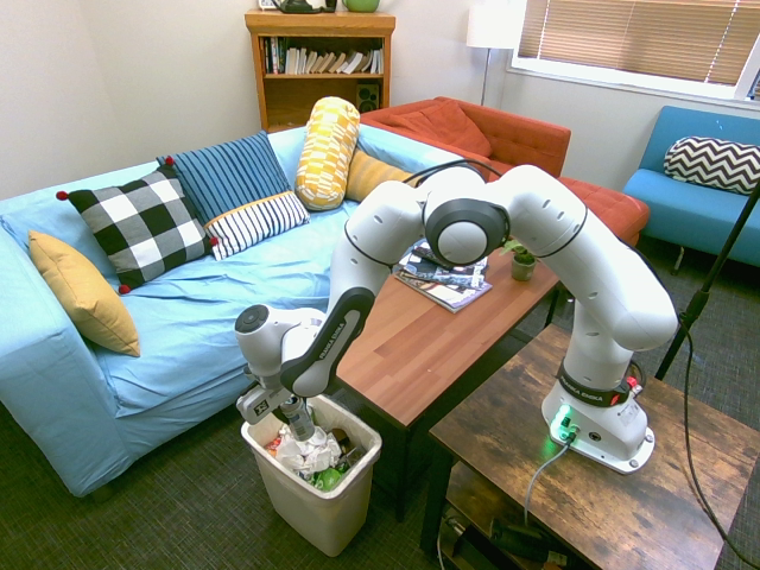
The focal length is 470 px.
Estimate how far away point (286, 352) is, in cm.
86.8
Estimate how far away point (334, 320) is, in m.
0.788
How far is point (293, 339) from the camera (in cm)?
87.4
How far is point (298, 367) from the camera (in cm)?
82.6
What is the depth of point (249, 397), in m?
0.963
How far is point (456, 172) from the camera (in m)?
0.748
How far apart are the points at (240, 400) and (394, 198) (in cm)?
52.8
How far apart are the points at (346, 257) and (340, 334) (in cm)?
13.3
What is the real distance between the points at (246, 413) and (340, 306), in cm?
35.9
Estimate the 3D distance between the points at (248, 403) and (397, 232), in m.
0.483
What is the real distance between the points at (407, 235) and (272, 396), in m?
0.480
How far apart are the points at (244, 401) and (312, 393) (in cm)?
18.8
